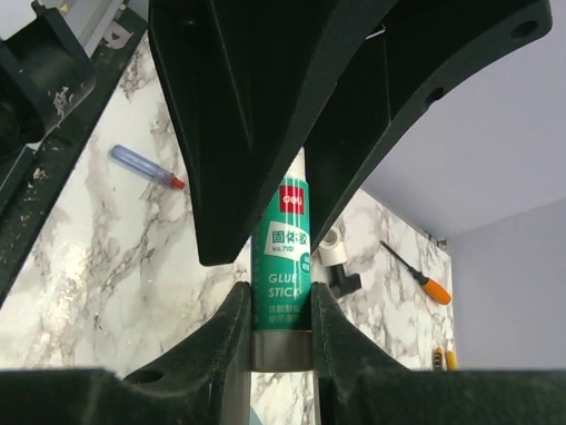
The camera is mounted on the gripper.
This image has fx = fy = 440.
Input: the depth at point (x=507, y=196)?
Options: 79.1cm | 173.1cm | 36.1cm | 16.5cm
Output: 79.1cm
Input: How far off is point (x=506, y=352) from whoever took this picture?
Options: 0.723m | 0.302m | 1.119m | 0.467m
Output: 0.723m
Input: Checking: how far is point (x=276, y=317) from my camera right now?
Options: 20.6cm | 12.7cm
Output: 12.7cm
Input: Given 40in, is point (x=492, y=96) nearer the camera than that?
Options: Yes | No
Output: Yes
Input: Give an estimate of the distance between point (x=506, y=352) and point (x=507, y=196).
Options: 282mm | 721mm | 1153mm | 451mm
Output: 282mm
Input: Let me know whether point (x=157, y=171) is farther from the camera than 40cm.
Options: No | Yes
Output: Yes
